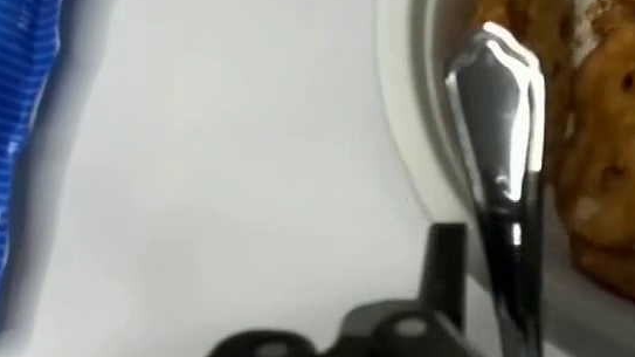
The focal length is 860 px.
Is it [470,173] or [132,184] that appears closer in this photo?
[470,173]

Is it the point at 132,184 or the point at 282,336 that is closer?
the point at 282,336

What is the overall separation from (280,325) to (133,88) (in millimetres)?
77

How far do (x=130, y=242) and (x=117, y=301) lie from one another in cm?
1.5

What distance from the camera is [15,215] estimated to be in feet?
0.80

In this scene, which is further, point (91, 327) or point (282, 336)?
point (91, 327)

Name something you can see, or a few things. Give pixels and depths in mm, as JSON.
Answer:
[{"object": "shiny metal utensil", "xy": [505, 148], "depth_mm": 163}]

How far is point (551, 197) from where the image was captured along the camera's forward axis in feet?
0.61

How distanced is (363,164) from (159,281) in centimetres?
6.1

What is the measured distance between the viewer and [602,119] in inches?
7.30

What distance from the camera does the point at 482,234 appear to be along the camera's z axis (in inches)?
6.36

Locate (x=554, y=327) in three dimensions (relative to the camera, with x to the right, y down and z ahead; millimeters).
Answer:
(47, 30, 165)

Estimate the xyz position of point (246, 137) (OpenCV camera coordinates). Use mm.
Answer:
(-19, -11, 241)

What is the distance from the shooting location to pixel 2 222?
235mm

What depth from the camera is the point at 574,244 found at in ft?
0.61

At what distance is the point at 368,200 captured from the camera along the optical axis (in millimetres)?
232

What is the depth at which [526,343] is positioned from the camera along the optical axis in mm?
161
